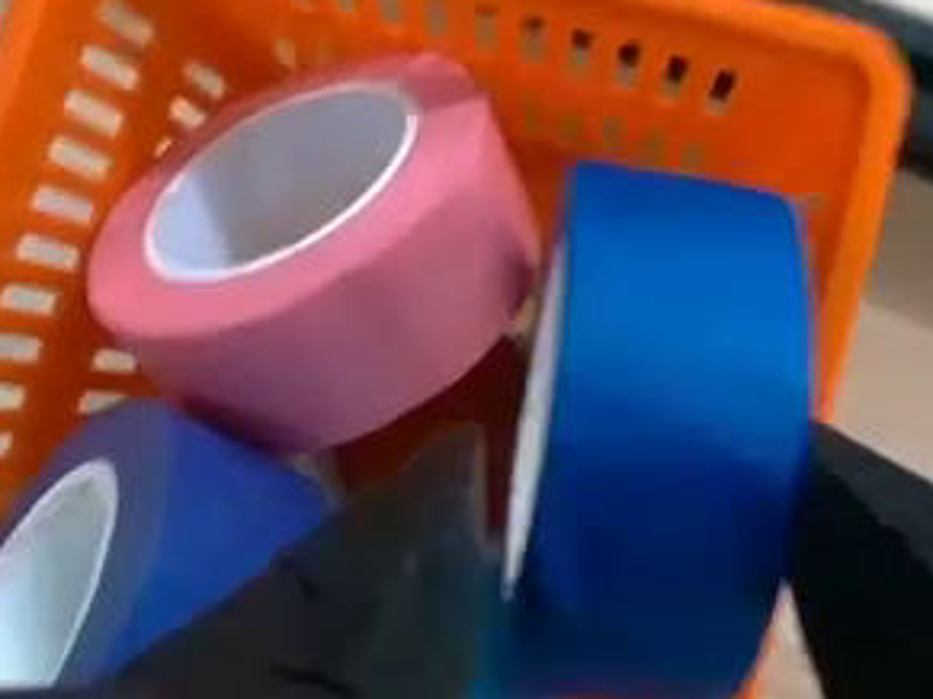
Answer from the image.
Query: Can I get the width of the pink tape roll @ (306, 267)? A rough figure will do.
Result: 54 mm
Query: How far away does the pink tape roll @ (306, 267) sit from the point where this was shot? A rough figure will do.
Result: 128 mm
